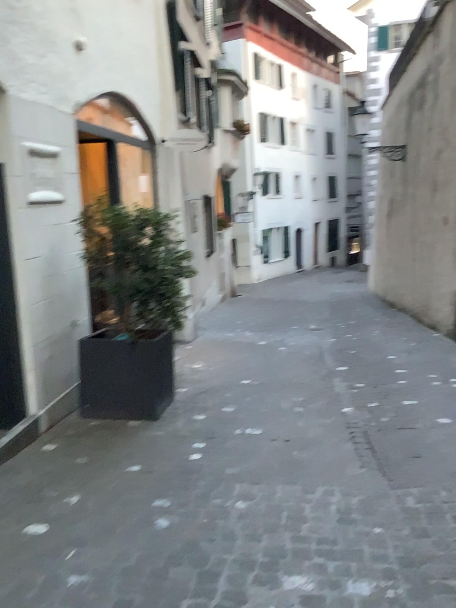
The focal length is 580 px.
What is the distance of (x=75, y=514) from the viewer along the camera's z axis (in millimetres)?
2889

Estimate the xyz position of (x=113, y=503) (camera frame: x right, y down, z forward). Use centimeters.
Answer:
(-58, 102, 301)

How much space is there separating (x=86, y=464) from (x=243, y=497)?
104 centimetres

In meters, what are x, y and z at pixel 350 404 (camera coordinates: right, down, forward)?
(0.98, 0.80, 4.67)

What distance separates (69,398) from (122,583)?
7.94ft

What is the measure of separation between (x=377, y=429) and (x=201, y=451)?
1266 millimetres

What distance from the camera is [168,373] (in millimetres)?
4613

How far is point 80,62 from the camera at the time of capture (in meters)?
4.79

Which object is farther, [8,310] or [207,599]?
[8,310]

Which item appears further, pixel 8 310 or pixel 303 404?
pixel 303 404

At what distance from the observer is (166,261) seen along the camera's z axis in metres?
4.46

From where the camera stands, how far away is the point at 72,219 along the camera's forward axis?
466 centimetres

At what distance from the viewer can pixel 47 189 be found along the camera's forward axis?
4.27 metres

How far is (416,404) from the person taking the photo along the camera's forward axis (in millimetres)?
4580

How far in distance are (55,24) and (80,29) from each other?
1.65 feet

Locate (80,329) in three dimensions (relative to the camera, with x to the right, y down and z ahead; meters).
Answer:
(-1.19, 0.21, 4.75)

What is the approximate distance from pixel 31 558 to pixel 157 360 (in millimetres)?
2104

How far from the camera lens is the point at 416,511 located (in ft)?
9.44

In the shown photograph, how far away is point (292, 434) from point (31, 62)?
311 centimetres

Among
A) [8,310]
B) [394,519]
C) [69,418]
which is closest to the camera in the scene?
[394,519]

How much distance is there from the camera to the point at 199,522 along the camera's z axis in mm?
2809

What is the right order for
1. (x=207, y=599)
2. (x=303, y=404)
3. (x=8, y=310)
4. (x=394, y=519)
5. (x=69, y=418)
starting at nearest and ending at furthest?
(x=207, y=599), (x=394, y=519), (x=8, y=310), (x=69, y=418), (x=303, y=404)

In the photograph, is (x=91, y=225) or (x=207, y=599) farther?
(x=91, y=225)
